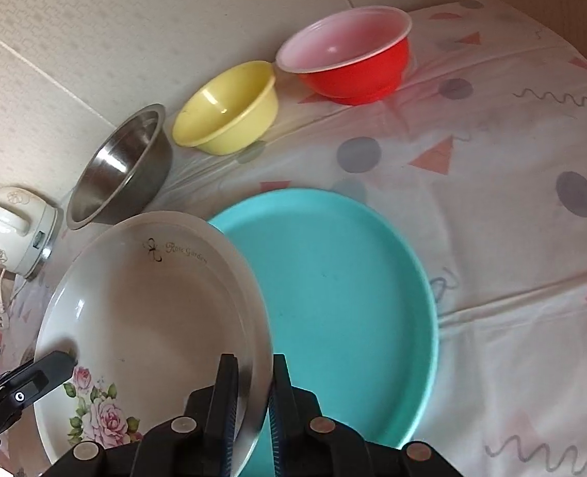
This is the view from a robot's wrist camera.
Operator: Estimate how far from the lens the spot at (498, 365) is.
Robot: 11.6 cm
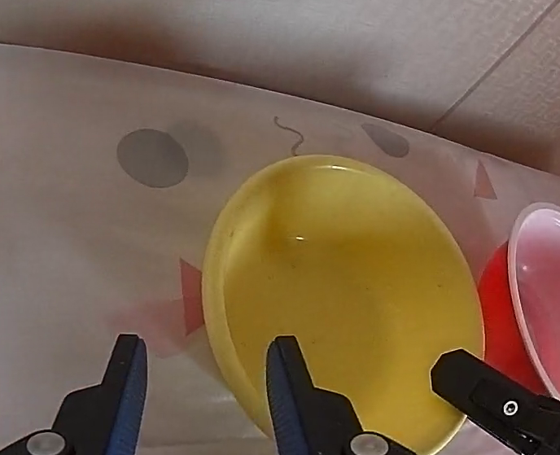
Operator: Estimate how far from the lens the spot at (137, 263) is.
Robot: 18.1 cm
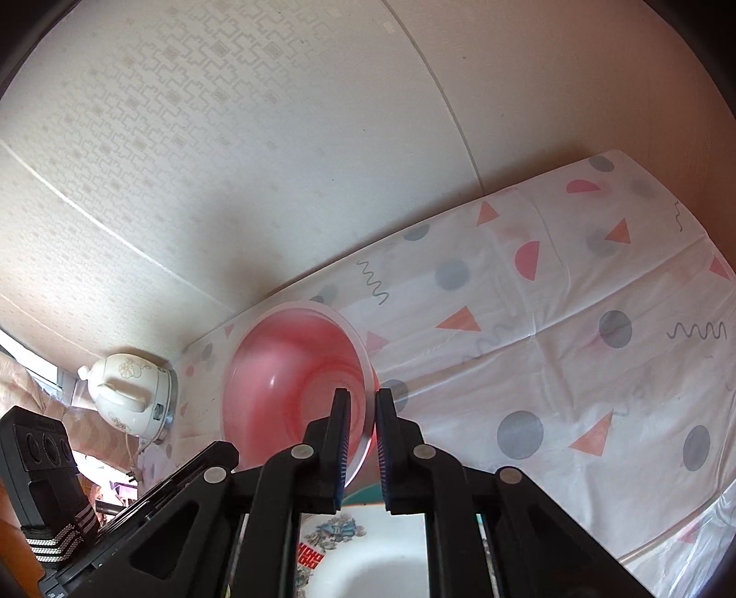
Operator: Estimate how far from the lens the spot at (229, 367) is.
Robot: 17.4 cm
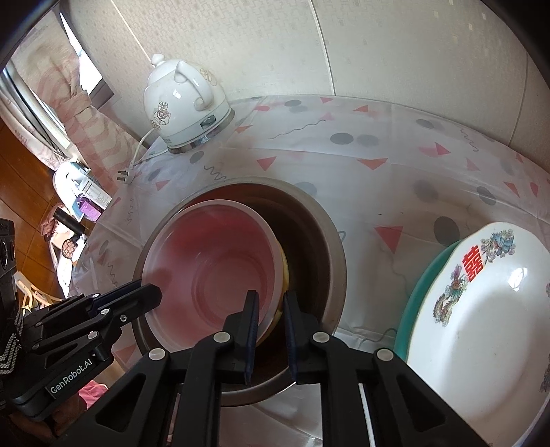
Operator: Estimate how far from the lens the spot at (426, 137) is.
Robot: 20.8 cm
